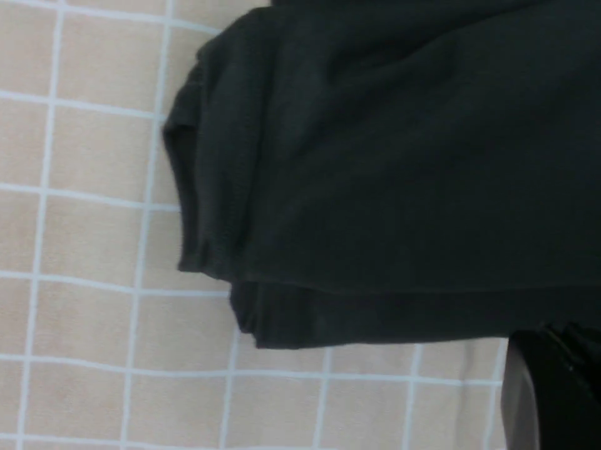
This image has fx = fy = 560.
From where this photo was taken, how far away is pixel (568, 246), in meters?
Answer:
0.247
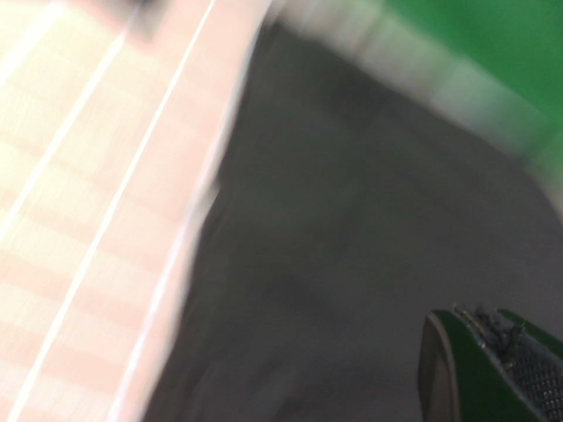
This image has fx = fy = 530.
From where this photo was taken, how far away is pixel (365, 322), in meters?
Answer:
0.437
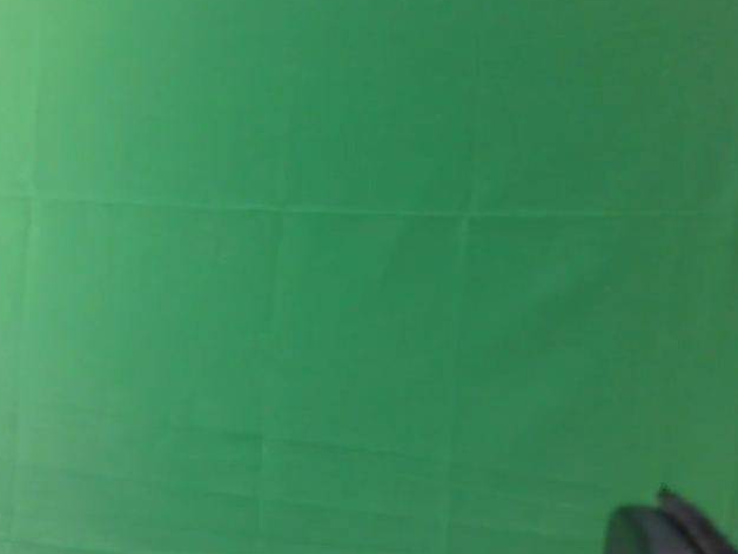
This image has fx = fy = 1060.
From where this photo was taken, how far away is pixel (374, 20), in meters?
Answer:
0.756
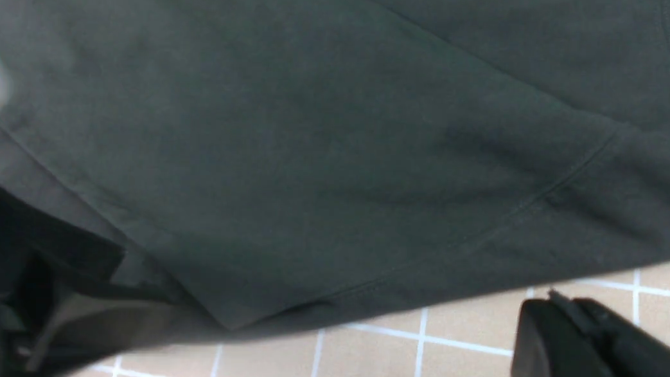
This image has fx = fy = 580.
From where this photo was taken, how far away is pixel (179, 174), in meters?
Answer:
0.313
